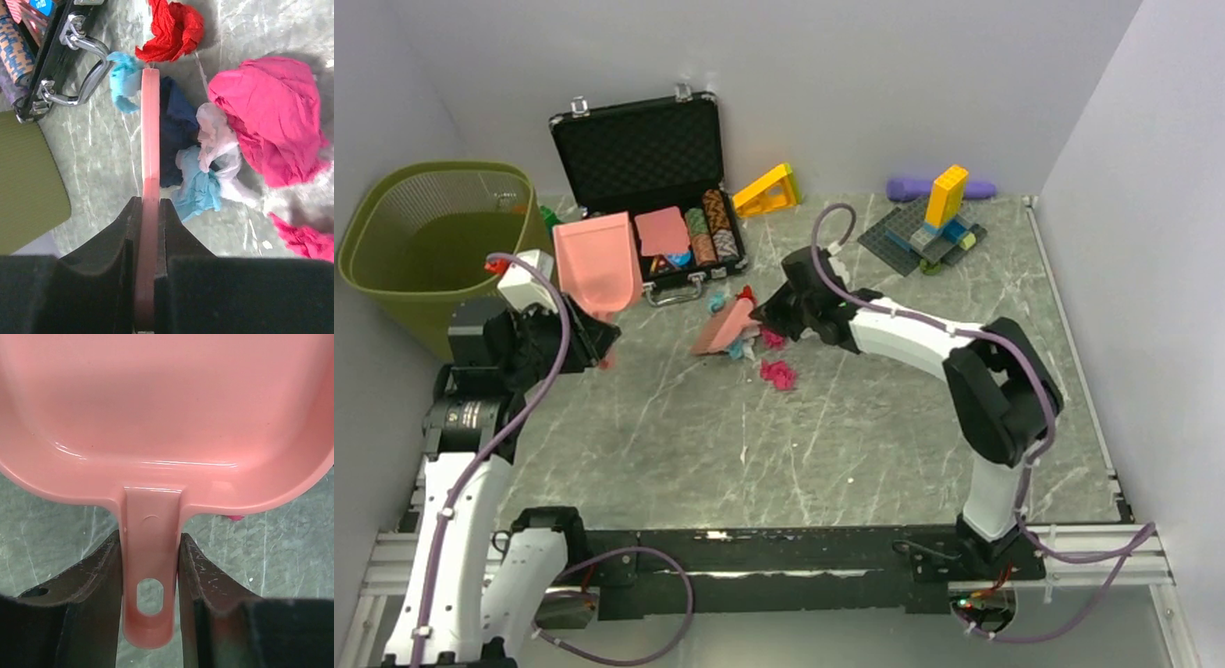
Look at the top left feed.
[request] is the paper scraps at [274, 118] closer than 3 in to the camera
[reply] no
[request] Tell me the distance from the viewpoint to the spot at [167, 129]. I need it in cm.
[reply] I'd say 19.7 cm.
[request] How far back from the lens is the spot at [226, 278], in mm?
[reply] 33 mm or so.
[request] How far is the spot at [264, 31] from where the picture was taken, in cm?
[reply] 16.8 cm or so.
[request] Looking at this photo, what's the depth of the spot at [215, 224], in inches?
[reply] It's roughly 10.0 in from the lens.
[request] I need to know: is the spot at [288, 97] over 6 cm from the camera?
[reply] yes
